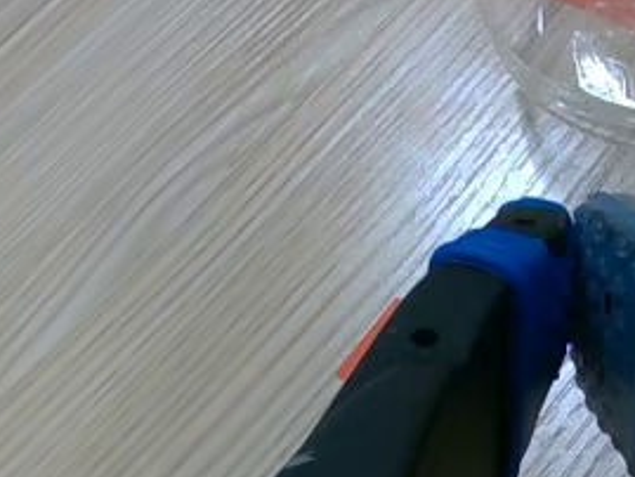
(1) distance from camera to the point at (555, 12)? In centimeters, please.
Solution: roughly 21.2 cm
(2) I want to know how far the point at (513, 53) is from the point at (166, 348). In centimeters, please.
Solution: roughly 10.2 cm
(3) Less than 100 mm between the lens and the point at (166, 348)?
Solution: no
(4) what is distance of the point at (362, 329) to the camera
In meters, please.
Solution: roughly 0.191 m
